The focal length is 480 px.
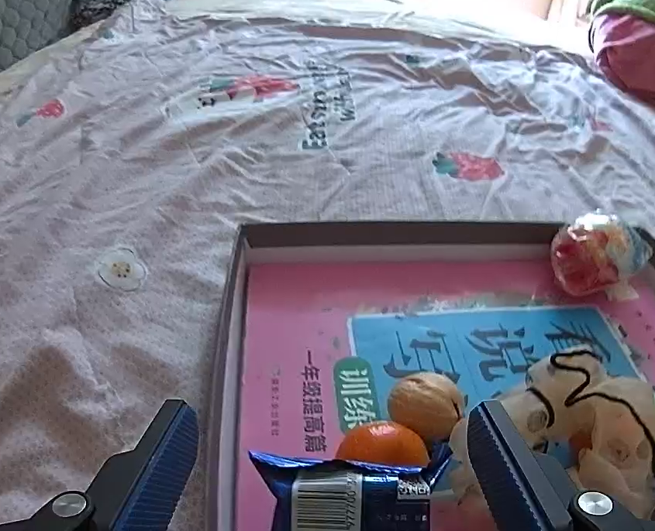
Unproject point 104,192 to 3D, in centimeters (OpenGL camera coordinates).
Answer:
(-17.5, 5.8, -34.4)

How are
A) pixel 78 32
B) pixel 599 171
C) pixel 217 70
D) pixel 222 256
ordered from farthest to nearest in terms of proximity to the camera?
pixel 78 32 → pixel 217 70 → pixel 599 171 → pixel 222 256

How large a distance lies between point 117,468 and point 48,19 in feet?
3.83

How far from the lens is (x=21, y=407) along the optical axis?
0.645ft

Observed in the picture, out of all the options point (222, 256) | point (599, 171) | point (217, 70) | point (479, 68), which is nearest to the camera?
point (222, 256)

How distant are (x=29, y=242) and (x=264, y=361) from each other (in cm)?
19.5

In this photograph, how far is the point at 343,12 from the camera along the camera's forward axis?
40.75 inches

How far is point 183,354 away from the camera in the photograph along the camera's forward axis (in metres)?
0.24

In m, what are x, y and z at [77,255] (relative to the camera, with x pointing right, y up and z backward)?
(-0.162, 0.008, -0.282)

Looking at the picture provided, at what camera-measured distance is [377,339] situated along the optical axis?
0.26 metres

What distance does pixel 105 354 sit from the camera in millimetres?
233

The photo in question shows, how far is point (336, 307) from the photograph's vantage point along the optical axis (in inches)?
10.83

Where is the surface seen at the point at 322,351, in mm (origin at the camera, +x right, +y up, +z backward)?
(-3, -45, -248)

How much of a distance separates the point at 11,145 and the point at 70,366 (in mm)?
323

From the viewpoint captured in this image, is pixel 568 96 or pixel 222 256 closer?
pixel 222 256

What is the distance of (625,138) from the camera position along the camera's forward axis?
530 millimetres

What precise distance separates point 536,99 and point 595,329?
454 millimetres

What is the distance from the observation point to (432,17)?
1.10 meters

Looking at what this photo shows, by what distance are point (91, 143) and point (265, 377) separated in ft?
1.03

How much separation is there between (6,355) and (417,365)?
223 millimetres

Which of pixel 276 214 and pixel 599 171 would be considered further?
pixel 599 171

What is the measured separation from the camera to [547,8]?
2.50 meters

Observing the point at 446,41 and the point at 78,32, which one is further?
the point at 78,32
